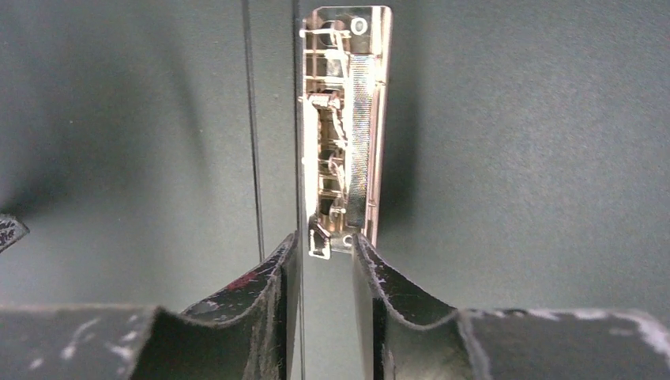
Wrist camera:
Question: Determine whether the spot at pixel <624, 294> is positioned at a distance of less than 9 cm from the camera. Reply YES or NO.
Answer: NO

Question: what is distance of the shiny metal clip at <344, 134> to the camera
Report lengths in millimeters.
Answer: ~132 mm

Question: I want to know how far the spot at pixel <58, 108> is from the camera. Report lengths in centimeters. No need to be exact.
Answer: ~18 cm

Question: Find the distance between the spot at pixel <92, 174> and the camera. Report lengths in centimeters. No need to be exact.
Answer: ~19 cm

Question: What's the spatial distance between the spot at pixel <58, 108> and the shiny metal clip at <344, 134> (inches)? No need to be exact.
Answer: ~6 in

